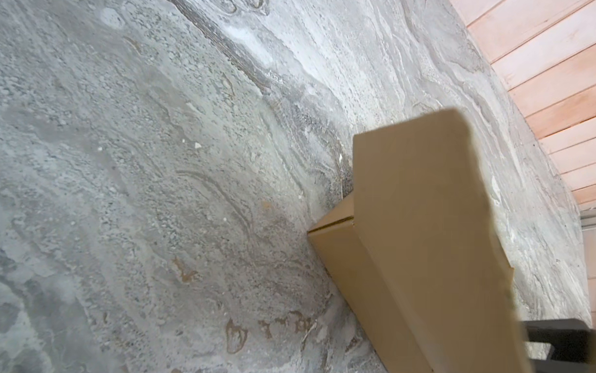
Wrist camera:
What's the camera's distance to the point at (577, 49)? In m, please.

Roughly 0.476m

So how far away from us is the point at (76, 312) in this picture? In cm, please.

Roughly 14.8cm

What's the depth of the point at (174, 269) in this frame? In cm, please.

Roughly 17.3cm

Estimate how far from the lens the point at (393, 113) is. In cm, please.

Roughly 32.5cm

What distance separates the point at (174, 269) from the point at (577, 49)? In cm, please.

Roughly 62.5cm

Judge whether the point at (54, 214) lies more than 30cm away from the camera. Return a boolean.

False

